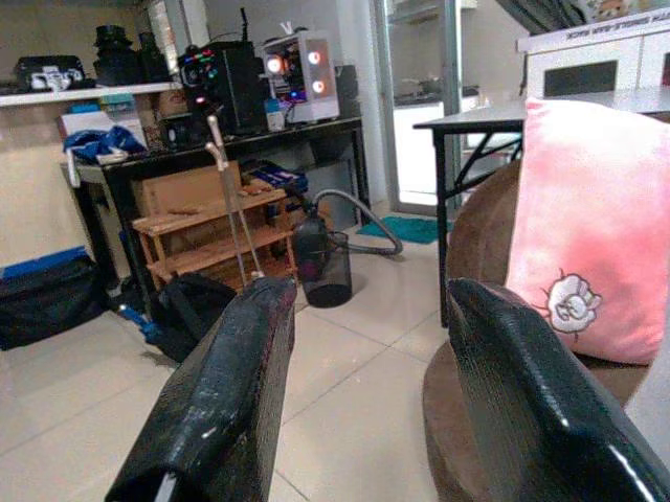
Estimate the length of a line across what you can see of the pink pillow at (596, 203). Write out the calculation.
Physical size ≈ 36.1 cm
Edge pixels: (579, 352), (607, 108)
Size in the image = √((607 − 579)² + (352 − 108)²) = 246 px
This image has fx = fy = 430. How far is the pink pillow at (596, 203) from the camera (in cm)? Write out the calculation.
Distance = focal length × physical size ÷ size in the image = 430 × 36.1 ÷ 246 = 63.1 cm
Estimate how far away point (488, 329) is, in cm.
7.7
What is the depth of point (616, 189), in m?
0.59
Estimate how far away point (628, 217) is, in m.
0.58
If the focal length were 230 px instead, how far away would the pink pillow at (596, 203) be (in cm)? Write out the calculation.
Distance = focal length × physical size ÷ size in the image = 230 × 36.1 ÷ 246 = 33.8 cm
